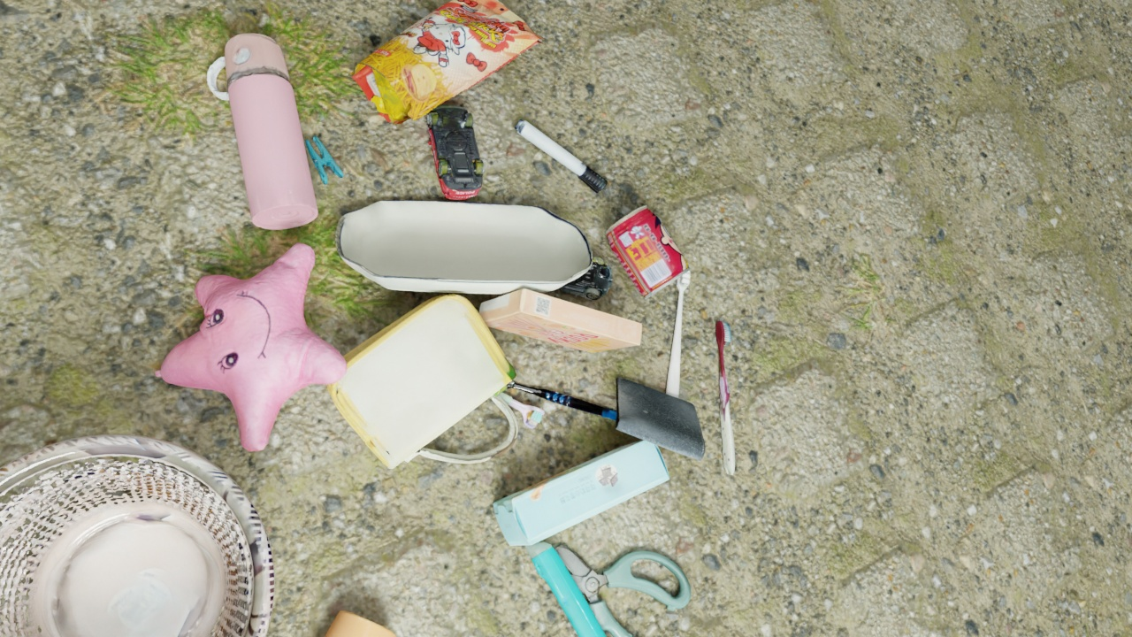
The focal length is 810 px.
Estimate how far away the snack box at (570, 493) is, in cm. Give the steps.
Edge pixels: (500, 528), (662, 457)
Physical size across the view ≈ 18.5 cm
Apparent size = √((662 - 500)² + (528 - 457)²) = 177 px
Depth = focal length · physical size / apparent size = 810 · 18.5 / 177 = 84.7 cm
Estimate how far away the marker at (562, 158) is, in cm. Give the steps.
Edge pixels: (517, 122), (604, 188)
Physical size across the view ≈ 13.2 cm
Apparent size = √((604 - 517)² + (188 - 122)²) = 109 px
Depth = focal length · physical size / apparent size = 810 · 13.2 / 109 = 98.1 cm
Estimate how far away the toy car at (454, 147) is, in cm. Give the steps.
Edge pixels: (444, 104), (467, 200)
Physical size across the view ≈ 11.1 cm
Apparent size = √((467 - 444)² + (200 - 104)²) = 99 px
Depth = focal length · physical size / apparent size = 810 · 11.1 / 99 = 90.8 cm
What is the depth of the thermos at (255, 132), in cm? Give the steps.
Edge pixels: (236, 34), (290, 227)
Physical size across the view ≈ 20.7 cm
Apparent size = √((290 - 236)² + (227 - 34)²) = 200 px
Depth = focal length · physical size / apparent size = 810 · 20.7 / 200 = 83.8 cm
